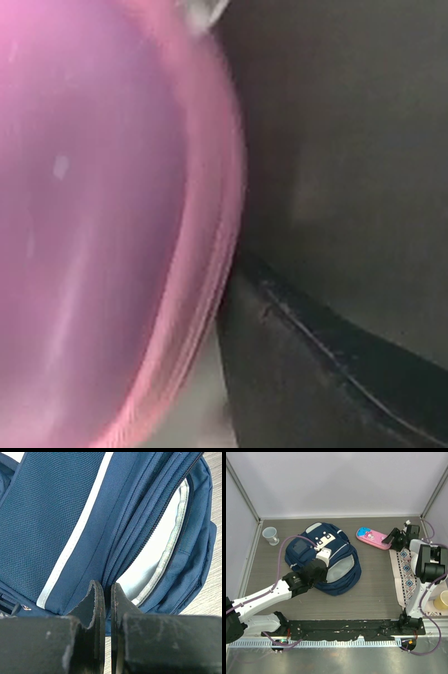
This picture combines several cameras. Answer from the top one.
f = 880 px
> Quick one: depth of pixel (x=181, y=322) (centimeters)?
12.2 centimeters
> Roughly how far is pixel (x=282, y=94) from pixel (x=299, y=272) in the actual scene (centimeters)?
3.0 centimeters
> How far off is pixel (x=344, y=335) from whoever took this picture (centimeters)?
10.6 centimeters
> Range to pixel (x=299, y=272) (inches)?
6.1 inches
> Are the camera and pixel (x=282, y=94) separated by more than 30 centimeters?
No
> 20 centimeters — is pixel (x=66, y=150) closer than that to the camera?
Yes
